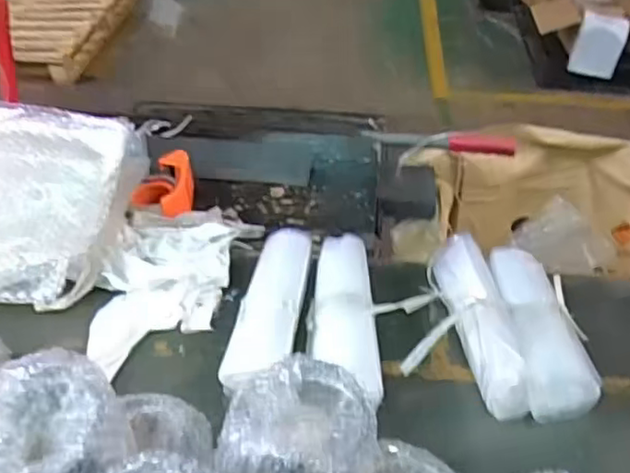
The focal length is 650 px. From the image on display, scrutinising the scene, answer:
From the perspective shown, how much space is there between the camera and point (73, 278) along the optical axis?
2.820ft

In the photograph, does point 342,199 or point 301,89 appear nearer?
point 342,199

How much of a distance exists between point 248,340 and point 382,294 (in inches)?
7.48

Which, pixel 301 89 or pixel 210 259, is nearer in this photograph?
pixel 210 259

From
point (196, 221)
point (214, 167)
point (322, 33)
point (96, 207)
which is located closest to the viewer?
point (96, 207)

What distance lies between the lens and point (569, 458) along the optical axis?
0.653m

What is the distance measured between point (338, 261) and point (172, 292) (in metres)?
0.210

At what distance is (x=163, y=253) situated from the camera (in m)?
0.874

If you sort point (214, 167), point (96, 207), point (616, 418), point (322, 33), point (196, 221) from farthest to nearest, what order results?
1. point (322, 33)
2. point (214, 167)
3. point (196, 221)
4. point (96, 207)
5. point (616, 418)

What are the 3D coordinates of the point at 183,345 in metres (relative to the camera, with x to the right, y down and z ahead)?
(-0.157, 0.131, 0.780)

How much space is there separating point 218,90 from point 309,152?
66.57 inches

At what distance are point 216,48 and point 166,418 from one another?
2.332 meters

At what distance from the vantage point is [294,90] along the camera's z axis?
2521 mm

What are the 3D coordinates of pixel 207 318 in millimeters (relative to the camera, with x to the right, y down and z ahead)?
(-134, 101, 809)

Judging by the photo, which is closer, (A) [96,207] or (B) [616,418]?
(B) [616,418]

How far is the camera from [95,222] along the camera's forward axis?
0.831 metres

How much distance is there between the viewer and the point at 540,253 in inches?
50.57

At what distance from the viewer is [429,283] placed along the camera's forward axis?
82.7 cm

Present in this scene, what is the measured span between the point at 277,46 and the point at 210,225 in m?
1.773

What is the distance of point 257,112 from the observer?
4.797 ft

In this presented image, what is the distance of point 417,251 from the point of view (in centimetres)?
111.0

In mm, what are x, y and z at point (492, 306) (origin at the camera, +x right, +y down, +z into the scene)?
(200, 79, 721)

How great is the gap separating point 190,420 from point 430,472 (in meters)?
0.213
